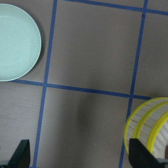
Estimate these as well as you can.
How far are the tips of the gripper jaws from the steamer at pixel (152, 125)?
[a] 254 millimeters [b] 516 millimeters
[a]
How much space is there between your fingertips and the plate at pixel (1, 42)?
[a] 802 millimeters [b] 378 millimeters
[b]
